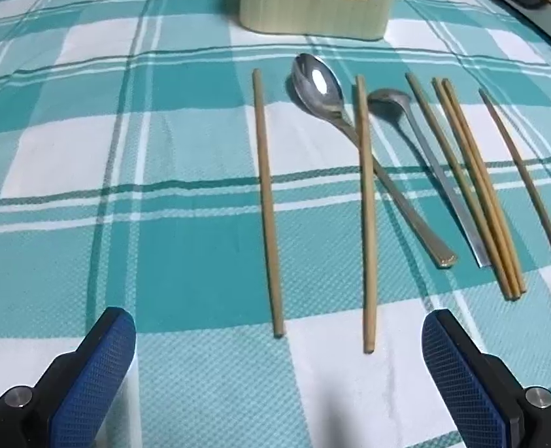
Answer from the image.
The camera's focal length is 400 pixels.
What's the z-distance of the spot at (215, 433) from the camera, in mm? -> about 155 millimeters
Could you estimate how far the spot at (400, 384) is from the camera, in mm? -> about 174 millimeters
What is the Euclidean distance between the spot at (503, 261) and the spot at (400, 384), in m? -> about 0.107 meters
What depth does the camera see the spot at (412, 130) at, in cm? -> about 29.5 centimeters
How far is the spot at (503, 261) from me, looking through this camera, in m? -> about 0.220 meters
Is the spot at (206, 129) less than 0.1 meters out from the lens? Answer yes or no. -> no
